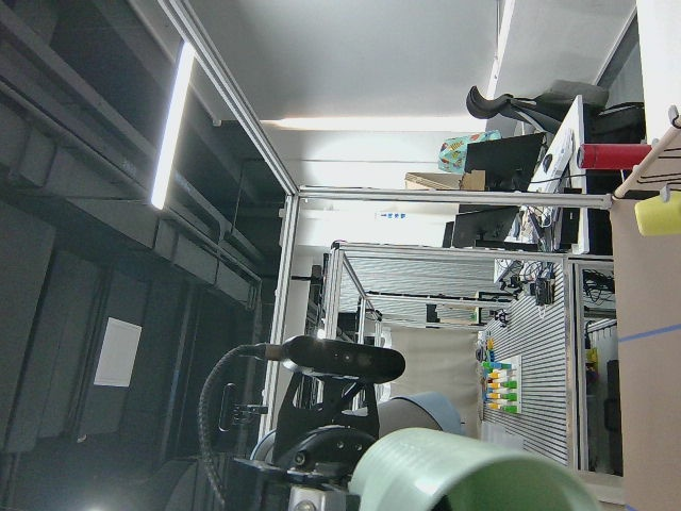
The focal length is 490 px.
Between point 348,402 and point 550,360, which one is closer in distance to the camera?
point 348,402

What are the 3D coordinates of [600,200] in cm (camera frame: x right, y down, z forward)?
(71.4, -14.6, 134.8)

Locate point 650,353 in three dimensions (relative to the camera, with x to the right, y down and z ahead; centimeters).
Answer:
(69.3, 22.4, 109.5)

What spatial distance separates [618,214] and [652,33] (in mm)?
497

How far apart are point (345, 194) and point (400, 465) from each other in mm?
1303

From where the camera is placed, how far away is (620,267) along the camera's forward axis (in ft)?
4.198

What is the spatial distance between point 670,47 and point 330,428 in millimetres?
1357

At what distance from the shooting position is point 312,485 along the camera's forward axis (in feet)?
0.832

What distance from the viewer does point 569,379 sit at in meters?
1.739

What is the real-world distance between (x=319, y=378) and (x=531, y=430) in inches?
87.68

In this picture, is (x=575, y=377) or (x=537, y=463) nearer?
(x=537, y=463)

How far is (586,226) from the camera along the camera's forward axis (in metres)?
1.928

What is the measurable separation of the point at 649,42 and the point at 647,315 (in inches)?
30.15

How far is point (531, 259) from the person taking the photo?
1.996 m

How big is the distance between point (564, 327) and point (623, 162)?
2.615 ft

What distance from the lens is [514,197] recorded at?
1.430m

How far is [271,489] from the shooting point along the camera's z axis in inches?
10.31

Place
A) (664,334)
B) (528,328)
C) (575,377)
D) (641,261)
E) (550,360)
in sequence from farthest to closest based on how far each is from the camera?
1. (528,328)
2. (550,360)
3. (575,377)
4. (641,261)
5. (664,334)

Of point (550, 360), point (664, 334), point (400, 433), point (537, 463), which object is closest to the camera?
point (537, 463)

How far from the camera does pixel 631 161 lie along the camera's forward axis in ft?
3.987

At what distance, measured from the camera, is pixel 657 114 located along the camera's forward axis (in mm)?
1272

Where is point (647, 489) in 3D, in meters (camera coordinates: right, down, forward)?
(0.675, 0.518, 1.073)
